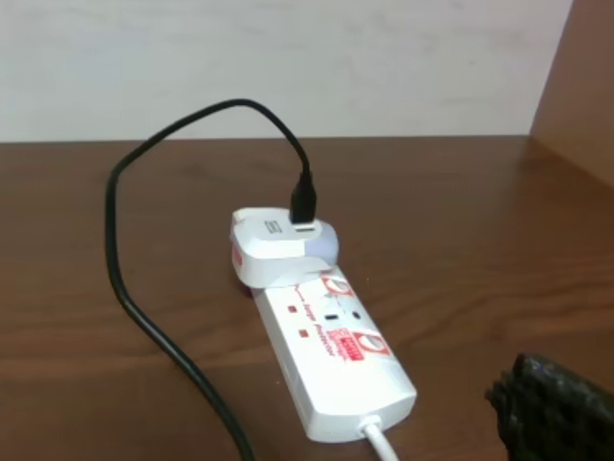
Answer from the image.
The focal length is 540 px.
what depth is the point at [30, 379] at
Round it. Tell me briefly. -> 11 inches.
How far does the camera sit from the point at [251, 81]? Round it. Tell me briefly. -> Around 24 inches.
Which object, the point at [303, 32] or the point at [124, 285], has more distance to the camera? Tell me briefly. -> The point at [303, 32] is the farther one.
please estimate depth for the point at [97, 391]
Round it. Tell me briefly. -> Around 11 inches.
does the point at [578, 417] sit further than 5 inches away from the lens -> No
